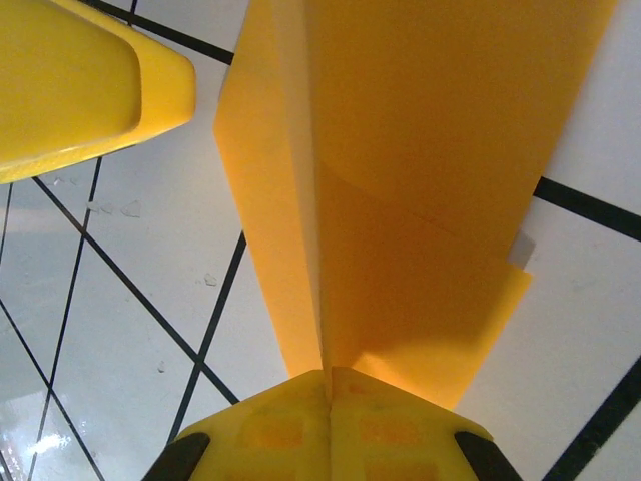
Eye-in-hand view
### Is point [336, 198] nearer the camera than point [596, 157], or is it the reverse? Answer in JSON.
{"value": "point [596, 157]"}

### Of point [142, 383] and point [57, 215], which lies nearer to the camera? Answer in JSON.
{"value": "point [142, 383]"}

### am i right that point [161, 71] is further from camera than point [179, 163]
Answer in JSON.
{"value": false}

